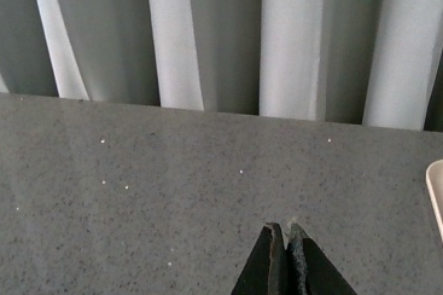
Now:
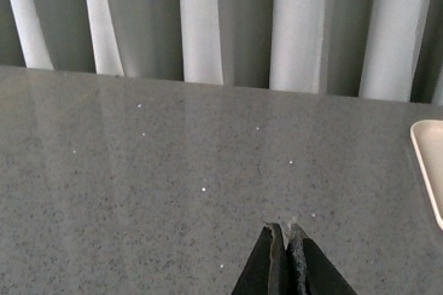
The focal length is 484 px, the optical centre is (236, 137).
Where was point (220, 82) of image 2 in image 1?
[200, 108]
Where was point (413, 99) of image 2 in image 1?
[427, 128]
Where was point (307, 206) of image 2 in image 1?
hidden
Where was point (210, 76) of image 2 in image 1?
[188, 101]
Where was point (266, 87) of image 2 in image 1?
[254, 114]
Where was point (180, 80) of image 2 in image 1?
[155, 105]
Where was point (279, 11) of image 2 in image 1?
[267, 27]
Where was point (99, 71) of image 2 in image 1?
[62, 95]
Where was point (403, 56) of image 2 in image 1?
[417, 79]
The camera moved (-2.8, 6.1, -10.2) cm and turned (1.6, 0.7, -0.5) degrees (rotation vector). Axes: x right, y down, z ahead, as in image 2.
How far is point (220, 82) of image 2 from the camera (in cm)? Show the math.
Match in image 1: (200, 108)
Lens distortion: small
Corrected for the turn = (200, 108) rotated by (-1.6, -0.7, 0.5) degrees = (194, 121)
Disparity in y = 121 - 82 = 39 px
Pixels from centre = 121 - 137 = -16 px
Depth = (focal length * move down - pixels from centre * move ahead) / disparity = (484 * 6.1 - (-16) * (-10.2)) / 39 = (2952.4 - 163.2) / 39 = 2789.2 / 39 = 71.5 cm
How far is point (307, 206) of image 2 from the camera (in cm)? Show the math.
Match in image 1: hidden, so can't triangulate
Depth ≈ 47.6 cm
